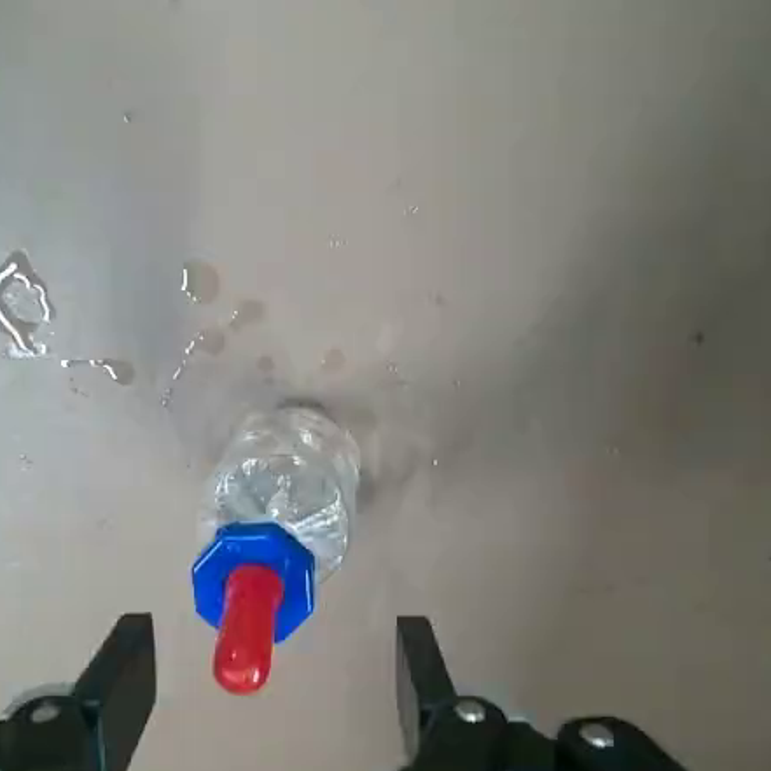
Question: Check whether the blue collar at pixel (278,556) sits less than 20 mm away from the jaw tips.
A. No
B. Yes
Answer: A

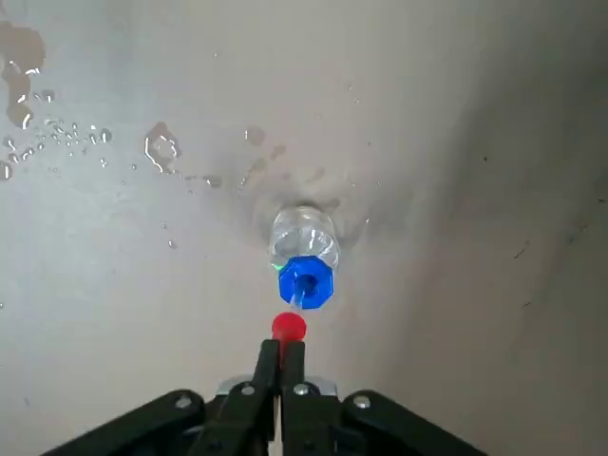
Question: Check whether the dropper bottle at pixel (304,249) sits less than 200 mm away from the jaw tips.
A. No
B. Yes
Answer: B

